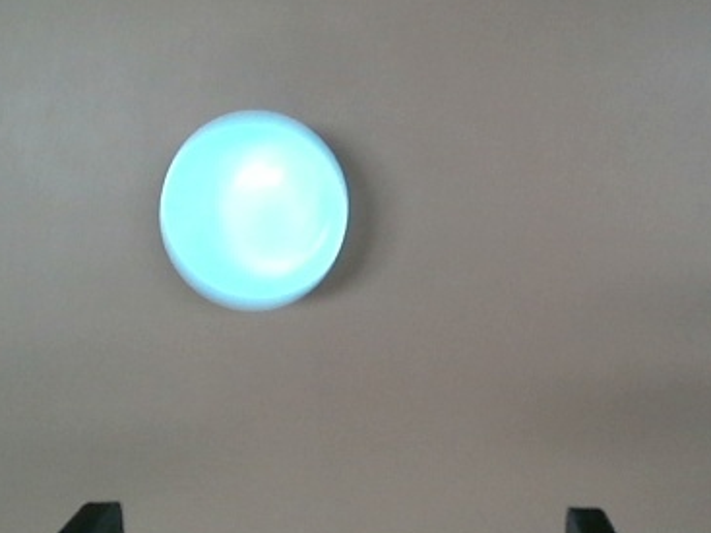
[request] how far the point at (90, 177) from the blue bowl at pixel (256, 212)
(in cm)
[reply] 12.2 centimetres
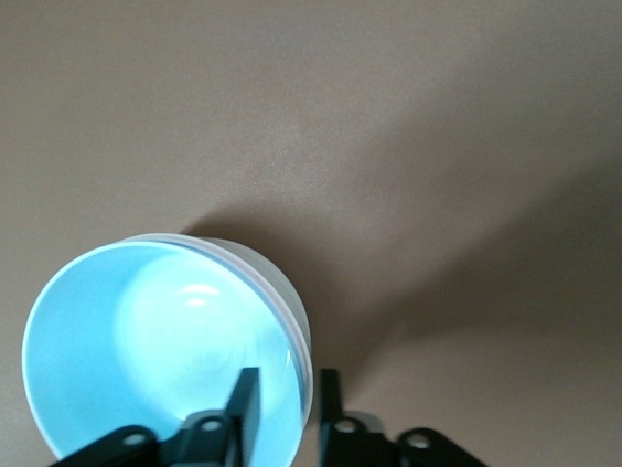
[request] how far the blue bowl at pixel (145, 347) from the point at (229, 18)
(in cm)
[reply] 16.4 centimetres
